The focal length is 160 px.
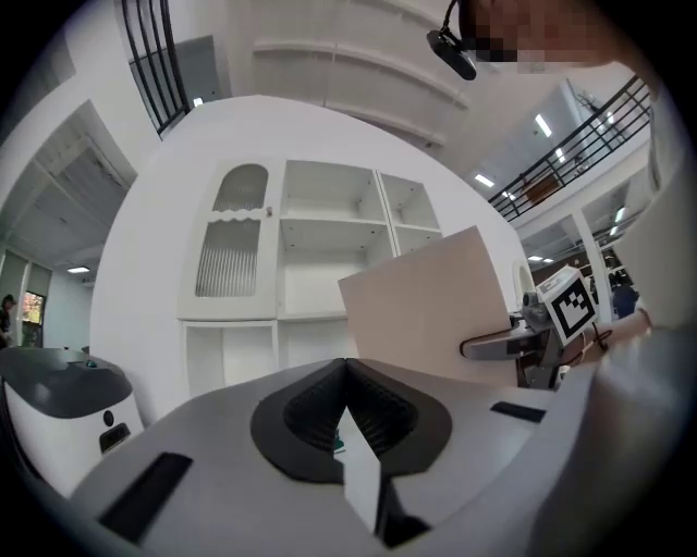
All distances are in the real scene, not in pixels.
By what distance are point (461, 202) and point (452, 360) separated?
154.5 centimetres

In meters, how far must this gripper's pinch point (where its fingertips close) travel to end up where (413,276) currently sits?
0.150

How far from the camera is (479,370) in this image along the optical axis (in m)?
0.165

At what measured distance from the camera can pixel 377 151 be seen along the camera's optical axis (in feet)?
3.566

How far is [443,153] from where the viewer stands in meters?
3.607

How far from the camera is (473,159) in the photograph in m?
3.409

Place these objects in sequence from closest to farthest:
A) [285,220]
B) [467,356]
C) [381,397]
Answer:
[381,397] < [467,356] < [285,220]

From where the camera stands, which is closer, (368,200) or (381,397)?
(381,397)

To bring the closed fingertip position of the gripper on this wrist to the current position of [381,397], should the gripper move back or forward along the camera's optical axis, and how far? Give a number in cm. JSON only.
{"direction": "back", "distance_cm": 3.8}

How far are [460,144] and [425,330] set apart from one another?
558.8 cm

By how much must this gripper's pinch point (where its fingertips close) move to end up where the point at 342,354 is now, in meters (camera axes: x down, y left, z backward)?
(0.257, 0.032, -0.528)

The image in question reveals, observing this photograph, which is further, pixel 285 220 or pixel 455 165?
pixel 455 165

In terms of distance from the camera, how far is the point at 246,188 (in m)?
0.471

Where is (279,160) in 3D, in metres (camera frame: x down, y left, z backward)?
(-0.461, 0.269, -0.531)

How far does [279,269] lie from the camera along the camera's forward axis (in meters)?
0.474

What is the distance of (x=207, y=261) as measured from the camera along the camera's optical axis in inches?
14.89

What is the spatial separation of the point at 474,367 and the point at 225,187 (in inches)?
31.12

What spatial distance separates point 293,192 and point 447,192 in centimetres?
124.2

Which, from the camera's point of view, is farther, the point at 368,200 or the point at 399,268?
the point at 368,200

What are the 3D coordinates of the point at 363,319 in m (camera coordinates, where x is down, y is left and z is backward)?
(0.064, -0.023, -0.253)

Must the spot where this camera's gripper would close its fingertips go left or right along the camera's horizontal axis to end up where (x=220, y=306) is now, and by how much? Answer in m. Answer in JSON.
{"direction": "left", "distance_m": 0.334}

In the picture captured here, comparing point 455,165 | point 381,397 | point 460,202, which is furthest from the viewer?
point 455,165

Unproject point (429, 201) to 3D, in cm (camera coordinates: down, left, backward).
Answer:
(-37.1, -39.0, -70.3)

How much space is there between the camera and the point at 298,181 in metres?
0.659

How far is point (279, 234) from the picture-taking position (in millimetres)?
464

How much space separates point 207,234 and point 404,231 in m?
0.688

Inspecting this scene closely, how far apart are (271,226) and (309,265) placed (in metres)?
0.273
